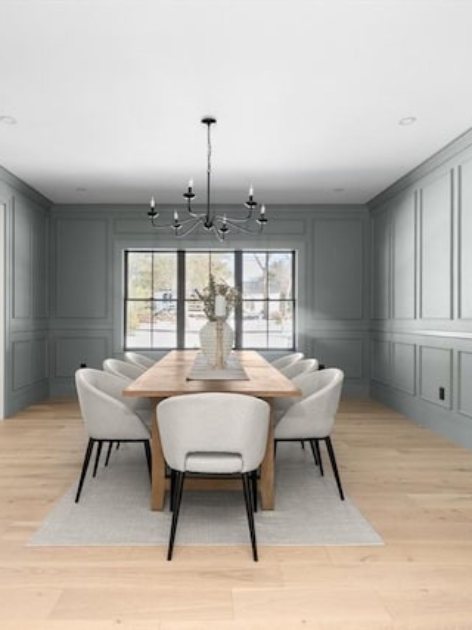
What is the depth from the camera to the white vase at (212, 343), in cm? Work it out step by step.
Edge pixels: (226, 319), (226, 367)
True size parallel to the image plane ≈ 34.8 cm
Size in the image = 367 − 319 = 48 px
Focal length ≈ 570 px
Distance = focal length × true size ÷ size in the image = 570 × 34.8 ÷ 48 = 413.2 cm
